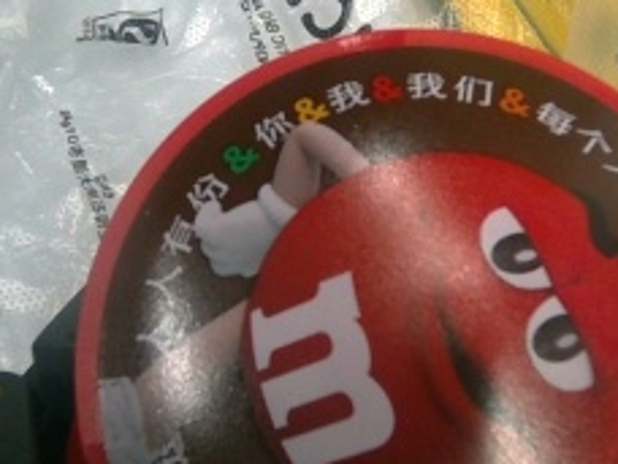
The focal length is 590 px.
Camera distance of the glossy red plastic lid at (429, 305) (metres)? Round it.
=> 0.05 m, roughly.
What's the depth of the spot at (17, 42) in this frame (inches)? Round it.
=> That's 5 in.
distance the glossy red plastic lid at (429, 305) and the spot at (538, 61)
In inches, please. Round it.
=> About 1 in apart.
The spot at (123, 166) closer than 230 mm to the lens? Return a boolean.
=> true
